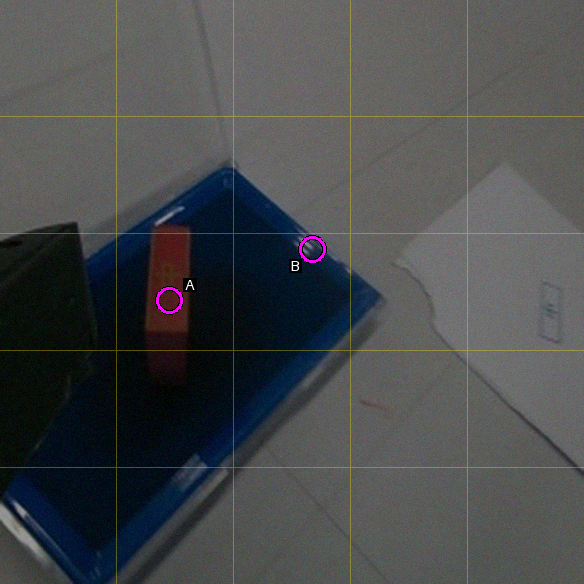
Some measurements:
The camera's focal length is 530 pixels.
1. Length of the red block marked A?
49 mm.
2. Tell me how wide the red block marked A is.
12 mm.
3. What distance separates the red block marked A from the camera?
146 mm.
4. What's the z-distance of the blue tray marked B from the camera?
204 mm.
